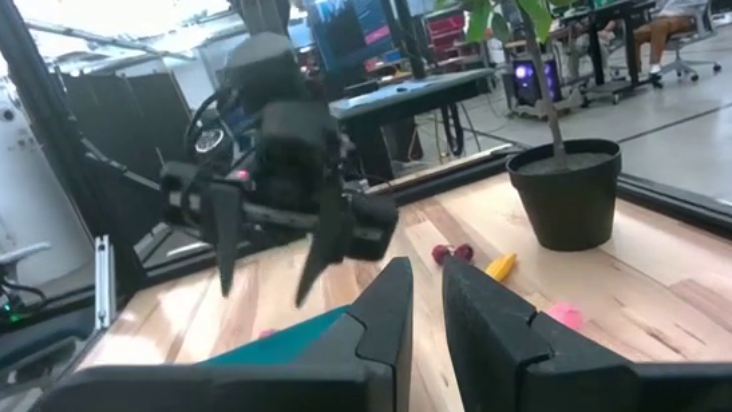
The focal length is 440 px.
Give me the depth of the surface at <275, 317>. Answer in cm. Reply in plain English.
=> Depth: 52.6cm.
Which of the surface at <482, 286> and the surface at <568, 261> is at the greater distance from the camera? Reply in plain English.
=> The surface at <568, 261> is further.
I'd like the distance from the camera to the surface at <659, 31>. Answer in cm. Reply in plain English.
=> 386.7cm.
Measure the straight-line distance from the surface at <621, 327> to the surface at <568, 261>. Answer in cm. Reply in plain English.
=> It's about 11.8cm.
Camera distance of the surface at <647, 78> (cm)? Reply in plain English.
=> 413.1cm.
